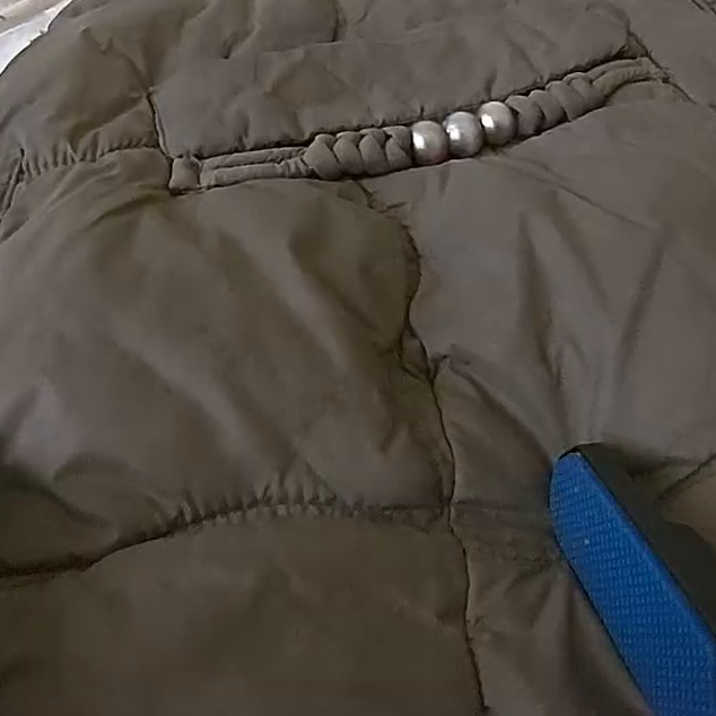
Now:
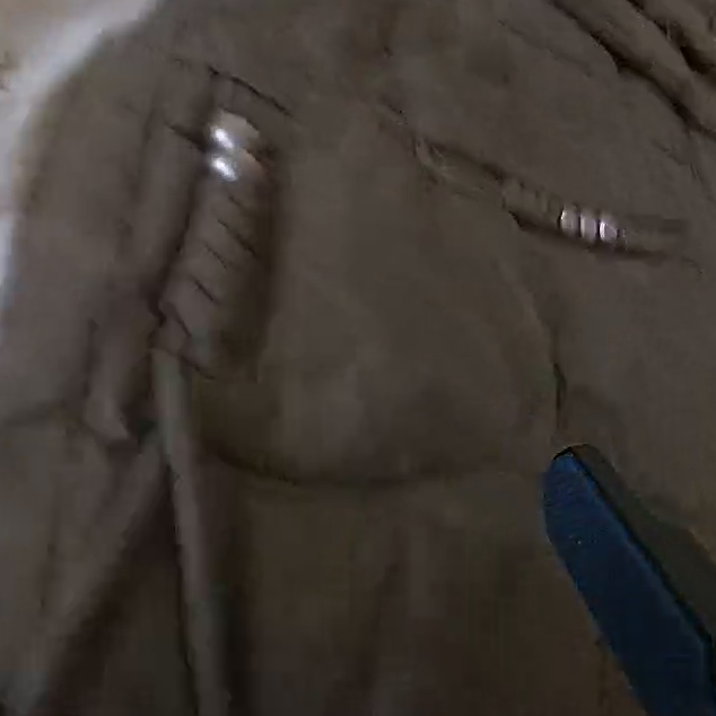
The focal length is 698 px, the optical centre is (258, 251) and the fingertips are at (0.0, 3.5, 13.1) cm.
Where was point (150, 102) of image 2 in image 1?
out of view
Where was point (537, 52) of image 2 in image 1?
out of view
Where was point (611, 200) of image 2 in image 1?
[502, 80]
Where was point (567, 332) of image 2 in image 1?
[435, 272]
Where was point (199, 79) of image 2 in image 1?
out of view
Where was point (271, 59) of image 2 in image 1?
out of view
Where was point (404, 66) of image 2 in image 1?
[162, 96]
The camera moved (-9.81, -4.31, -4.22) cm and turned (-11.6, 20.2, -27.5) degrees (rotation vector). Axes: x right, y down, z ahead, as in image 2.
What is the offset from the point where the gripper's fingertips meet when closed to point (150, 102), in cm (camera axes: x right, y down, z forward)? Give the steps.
Same point in image 1: out of view, so can't triangulate
Depth by eye ≈ 14.1 cm
Right of the camera = (x − centre x) × depth / focal length = (150 − 258) × 14.1 / 698 = -2.2 cm
Down from the camera = (y − centre y) × depth / focal length = (102 − 251) × 14.1 / 698 = -3.0 cm
Offset = (right, down, depth) − fingertips = (-2.2, -3.0, 14.1) − (0.0, 3.5, 13.1) = (-2.2, -6.5, 1.0) cm
Between the fingers? no
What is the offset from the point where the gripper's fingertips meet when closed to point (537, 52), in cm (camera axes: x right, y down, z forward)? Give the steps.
Same point in image 1: out of view, so can't triangulate
Depth by eye ≈ 25.6 cm
Right of the camera ≈ 11.2 cm
Down from the camera ≈ -8.0 cm
Offset = (right, down, depth) − fingertips = (11.2, -8.0, 25.6) − (0.0, 3.5, 13.1) = (11.2, -11.5, 12.5) cm
Between the fingers? no
